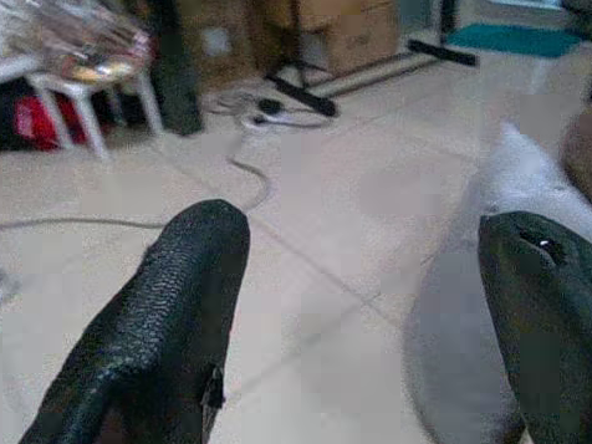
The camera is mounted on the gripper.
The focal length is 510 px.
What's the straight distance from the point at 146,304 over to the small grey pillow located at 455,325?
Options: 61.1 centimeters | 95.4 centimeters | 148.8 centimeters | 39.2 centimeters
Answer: 61.1 centimeters
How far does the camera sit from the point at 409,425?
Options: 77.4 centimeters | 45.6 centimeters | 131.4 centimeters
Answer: 77.4 centimeters
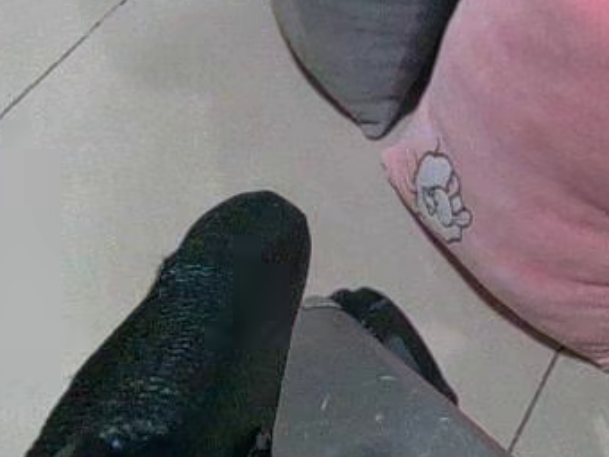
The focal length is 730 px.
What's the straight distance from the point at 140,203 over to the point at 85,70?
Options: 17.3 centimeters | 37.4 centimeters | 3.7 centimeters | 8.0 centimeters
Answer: 17.3 centimeters
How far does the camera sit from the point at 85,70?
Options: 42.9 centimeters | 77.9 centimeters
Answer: 77.9 centimeters
